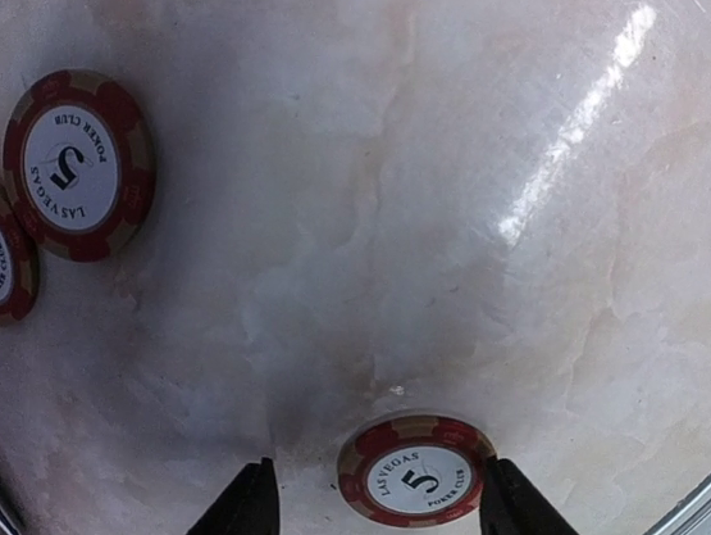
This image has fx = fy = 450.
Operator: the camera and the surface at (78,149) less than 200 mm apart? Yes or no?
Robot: yes
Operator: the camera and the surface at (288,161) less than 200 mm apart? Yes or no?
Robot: yes
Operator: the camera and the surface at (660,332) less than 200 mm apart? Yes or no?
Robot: yes
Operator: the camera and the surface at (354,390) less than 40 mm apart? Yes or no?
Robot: no
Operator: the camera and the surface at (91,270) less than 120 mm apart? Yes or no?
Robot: yes
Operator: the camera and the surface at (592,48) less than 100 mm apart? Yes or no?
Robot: yes
